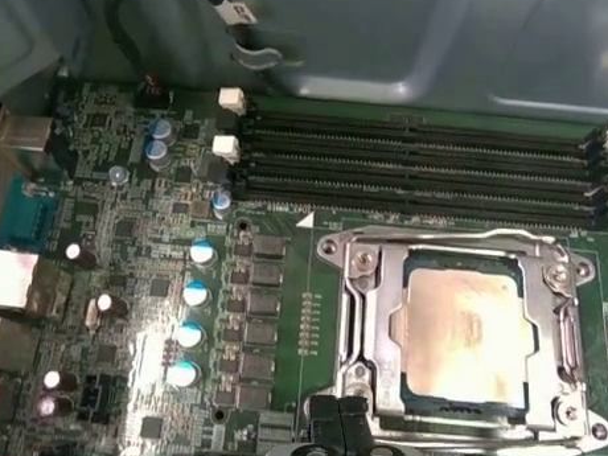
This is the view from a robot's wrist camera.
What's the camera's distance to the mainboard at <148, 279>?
18.7 cm
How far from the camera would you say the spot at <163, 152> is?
19.3 cm
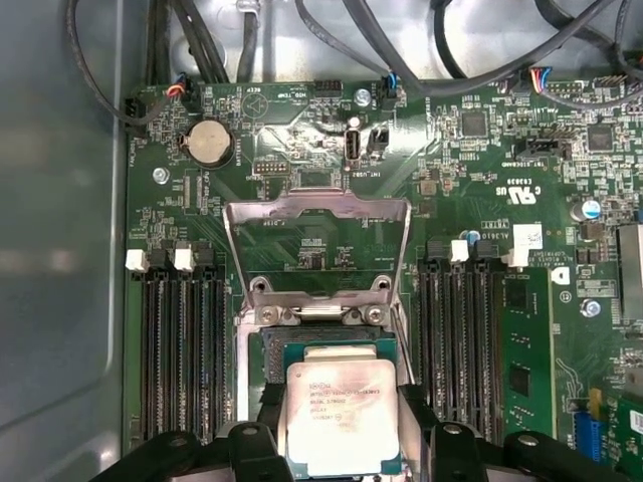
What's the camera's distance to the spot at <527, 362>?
15.4 cm
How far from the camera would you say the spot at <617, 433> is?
15.4 cm
